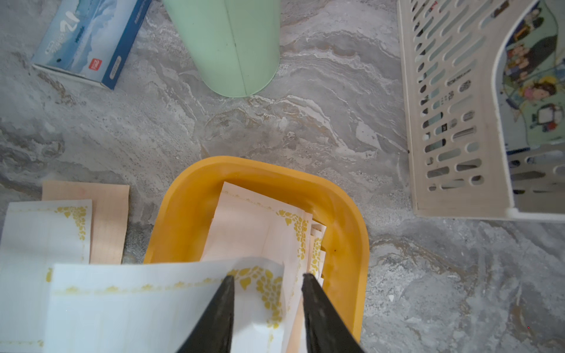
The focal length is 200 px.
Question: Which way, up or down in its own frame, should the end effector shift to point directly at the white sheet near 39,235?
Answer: Down

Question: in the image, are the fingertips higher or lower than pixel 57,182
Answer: Lower

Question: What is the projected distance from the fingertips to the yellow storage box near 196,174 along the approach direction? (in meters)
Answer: 0.088 m

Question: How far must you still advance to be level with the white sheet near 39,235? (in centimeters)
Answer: 10.4 cm

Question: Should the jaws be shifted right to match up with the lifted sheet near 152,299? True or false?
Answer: False

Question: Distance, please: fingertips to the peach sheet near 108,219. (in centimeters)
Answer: 22.4 cm

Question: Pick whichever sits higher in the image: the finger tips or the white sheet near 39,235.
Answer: The white sheet near 39,235

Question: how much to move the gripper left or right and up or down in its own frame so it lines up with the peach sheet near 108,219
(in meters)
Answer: Left: 0.185 m, down: 0.054 m

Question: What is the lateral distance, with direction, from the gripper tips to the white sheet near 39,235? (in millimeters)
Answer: Left: 263 mm

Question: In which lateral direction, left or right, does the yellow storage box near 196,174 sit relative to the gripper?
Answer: Left

